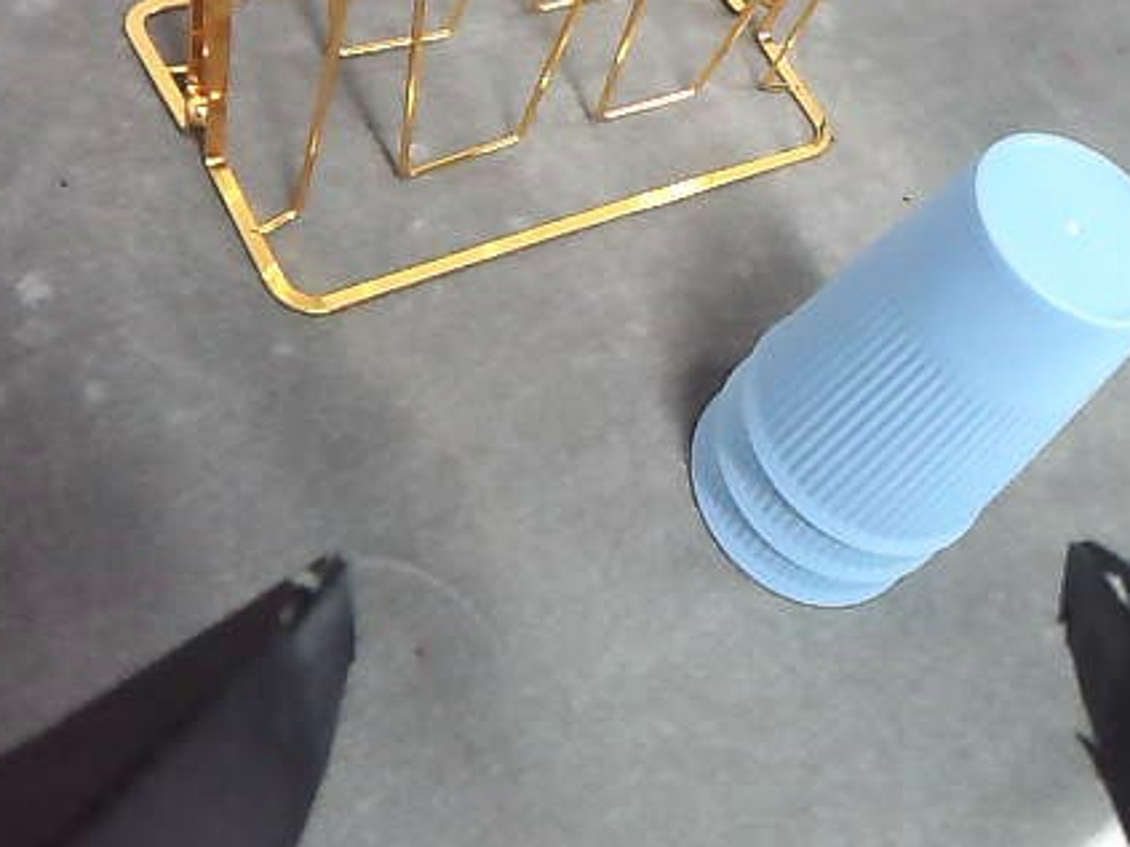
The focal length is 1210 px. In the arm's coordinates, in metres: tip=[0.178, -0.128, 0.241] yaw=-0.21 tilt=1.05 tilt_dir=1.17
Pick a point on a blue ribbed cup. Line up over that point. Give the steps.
Blue ribbed cup: pixel (893, 402)
Spot straight below the gripper: below the picture
Error right in the picture ≈ 0.086 m
Error up in the picture ≈ 0.112 m
Picture right, in the arm's axes = (cos(yaw), sin(yaw)) = (cos(-0.21), sin(-0.21)) = (0.978, -0.208)
Picture up, in the arm's axes = (-sin(yaw), cos(yaw)) = (0.208, 0.978)
Move = error right × picture right + error up × picture up = 0.086 × (0.978, -0.208) + 0.112 × (0.208, 0.978) = (0.107, 0.092) m
Goal = tip + move = (0.178, -0.128) + (0.107, 0.092) = (0.285, -0.036) m
Length of the move = √(0.107² + 0.092²) = 0.141 m
Lined up to begin with (within 0.02 m)? 0.141 ≥ 0.02, so no
